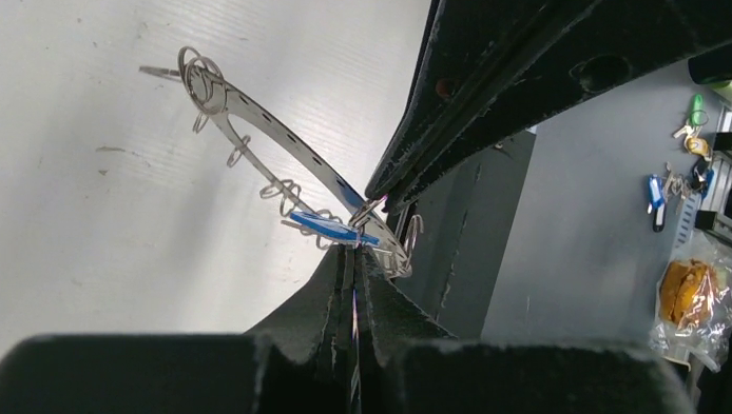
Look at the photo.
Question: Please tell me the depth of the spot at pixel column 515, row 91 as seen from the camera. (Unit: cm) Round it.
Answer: 10 cm or so.

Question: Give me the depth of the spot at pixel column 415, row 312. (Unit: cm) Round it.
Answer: About 9 cm from the camera.

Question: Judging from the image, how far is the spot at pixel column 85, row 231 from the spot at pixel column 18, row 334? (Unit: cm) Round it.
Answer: Approximately 8 cm.

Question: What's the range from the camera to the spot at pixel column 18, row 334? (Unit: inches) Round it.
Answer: Somewhere near 12 in.

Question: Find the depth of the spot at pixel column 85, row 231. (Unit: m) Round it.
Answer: Roughly 0.31 m.

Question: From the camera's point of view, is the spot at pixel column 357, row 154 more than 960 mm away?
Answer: No.

